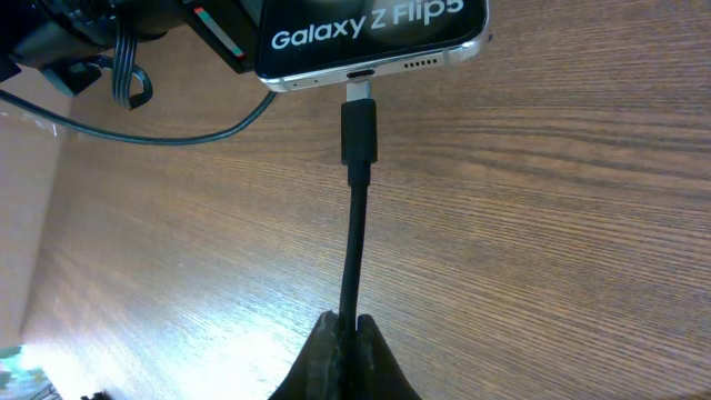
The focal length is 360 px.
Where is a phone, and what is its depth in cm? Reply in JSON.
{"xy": [331, 40], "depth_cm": 10.7}
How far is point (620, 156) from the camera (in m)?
0.175
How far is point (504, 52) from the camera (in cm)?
21.6
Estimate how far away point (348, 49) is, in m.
0.104
